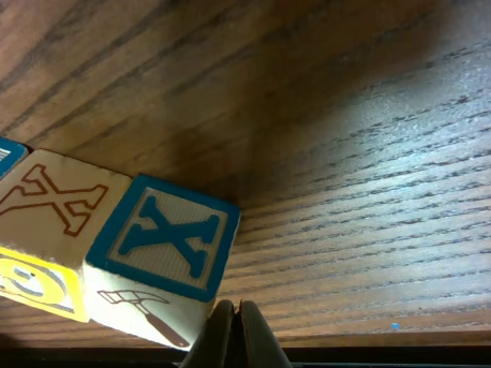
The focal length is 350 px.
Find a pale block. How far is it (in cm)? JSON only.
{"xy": [28, 230], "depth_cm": 7.9}
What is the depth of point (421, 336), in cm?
11.8
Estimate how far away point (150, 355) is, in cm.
18.6
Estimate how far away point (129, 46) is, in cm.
6.8
